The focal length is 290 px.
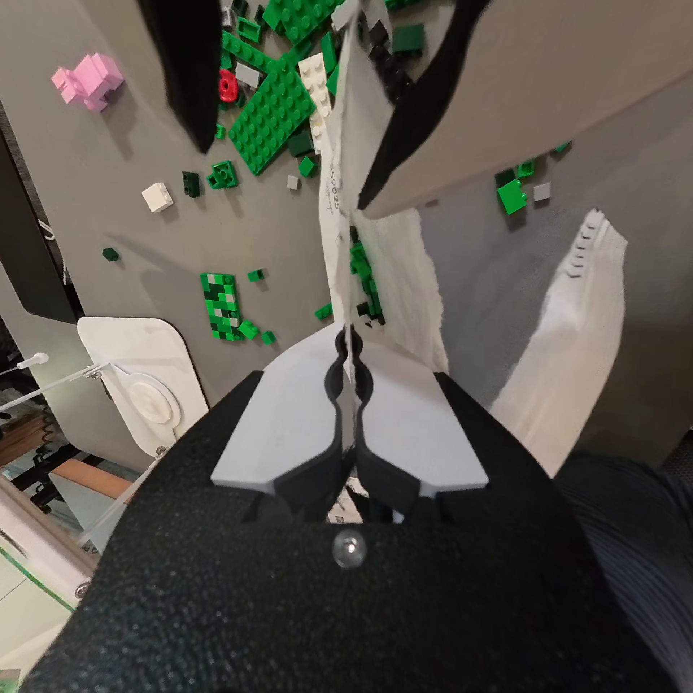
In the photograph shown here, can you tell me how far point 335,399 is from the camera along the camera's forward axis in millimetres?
105

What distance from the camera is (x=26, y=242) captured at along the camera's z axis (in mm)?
326

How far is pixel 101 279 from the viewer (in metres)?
0.316

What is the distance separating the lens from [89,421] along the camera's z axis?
46.5cm

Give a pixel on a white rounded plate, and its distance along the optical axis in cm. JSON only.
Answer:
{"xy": [150, 378], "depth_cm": 35.4}

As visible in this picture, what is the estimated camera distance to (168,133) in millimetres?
223

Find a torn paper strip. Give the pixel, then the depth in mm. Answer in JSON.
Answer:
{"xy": [562, 337], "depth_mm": 125}

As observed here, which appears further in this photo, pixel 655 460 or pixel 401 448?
pixel 655 460

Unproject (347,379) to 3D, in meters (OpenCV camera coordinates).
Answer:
(0.001, 0.031, 0.271)

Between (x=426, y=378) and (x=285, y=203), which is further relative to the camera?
(x=285, y=203)

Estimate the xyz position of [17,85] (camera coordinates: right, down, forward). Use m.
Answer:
(-0.276, -0.219, 0.244)

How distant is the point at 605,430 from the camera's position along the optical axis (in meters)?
0.219

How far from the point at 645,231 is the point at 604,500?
0.556ft

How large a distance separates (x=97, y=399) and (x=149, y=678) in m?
0.524

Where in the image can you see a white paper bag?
(339, 210)

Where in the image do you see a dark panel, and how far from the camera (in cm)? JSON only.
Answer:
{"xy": [34, 240], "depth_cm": 32.1}

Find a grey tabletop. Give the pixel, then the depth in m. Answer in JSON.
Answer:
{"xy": [112, 210], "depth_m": 0.271}

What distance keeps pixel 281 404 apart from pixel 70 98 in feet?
0.964

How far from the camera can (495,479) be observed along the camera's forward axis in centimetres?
6.5

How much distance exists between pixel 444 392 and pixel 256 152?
0.701ft

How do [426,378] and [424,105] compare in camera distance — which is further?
[426,378]

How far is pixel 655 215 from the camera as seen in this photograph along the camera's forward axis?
0.160m
